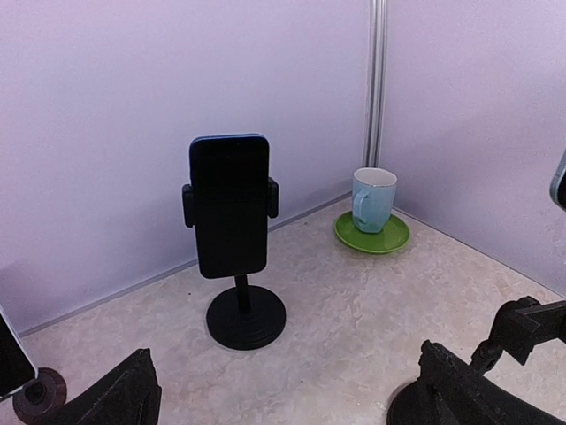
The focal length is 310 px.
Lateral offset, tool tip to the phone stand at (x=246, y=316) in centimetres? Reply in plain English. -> 5.1 centimetres left, approximately.
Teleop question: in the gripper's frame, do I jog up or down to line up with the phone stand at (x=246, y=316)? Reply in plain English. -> It's down.
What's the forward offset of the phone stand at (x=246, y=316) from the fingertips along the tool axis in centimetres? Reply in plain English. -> Looks like 24.4 centimetres.
